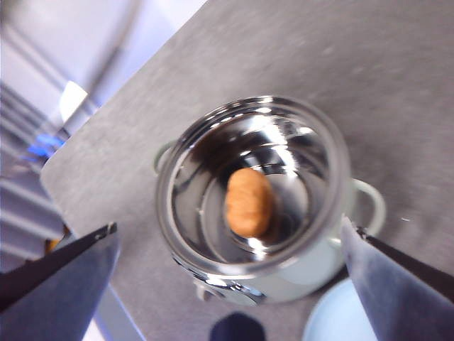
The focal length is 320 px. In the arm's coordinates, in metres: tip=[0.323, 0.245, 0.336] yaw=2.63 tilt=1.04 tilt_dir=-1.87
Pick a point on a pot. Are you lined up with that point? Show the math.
Pot: pixel (284, 278)
Spot straight below the gripper: below the image
Error right in the image ~ -0.017 m
Error up in the image ~ 0.045 m
Image right, in the arm's axes = (cos(yaw), sin(yaw)) = (cos(2.63), sin(2.63)) = (-0.872, 0.490)
Image up, in the arm's axes = (-sin(yaw), cos(yaw)) = (-0.490, -0.872)
Move = error right * image right + error up * image up = -0.017 * (-0.872, 0.490) + 0.045 * (-0.490, -0.872) = (-0.007, -0.048) m
Target = tip + move = (0.323, 0.245) + (-0.007, -0.048) = (0.316, 0.197) m
Distance to move = sqrt((-0.007)**2 + (-0.048)**2) = 0.049 m
Lined up (within 0.02 m)? 0.049 >= 0.02, so no
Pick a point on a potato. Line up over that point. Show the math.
Potato: pixel (248, 202)
Spot straight below the gripper: below the image
Error right in the image ~ -0.051 m
Error up in the image ~ 0.135 m
Image right, in the arm's axes = (cos(yaw), sin(yaw)) = (cos(2.63), sin(2.63)) = (-0.872, 0.490)
Image up, in the arm's axes = (-sin(yaw), cos(yaw)) = (-0.490, -0.872)
Move = error right * image right + error up * image up = -0.051 * (-0.872, 0.490) + 0.135 * (-0.490, -0.872) = (-0.022, -0.143) m
Target = tip + move = (0.323, 0.245) + (-0.022, -0.143) = (0.301, 0.102) m
Distance to move = sqrt((-0.022)**2 + (-0.143)**2) = 0.145 m
Lined up to begin with (within 0.02 m)? 0.145 >= 0.02, so no
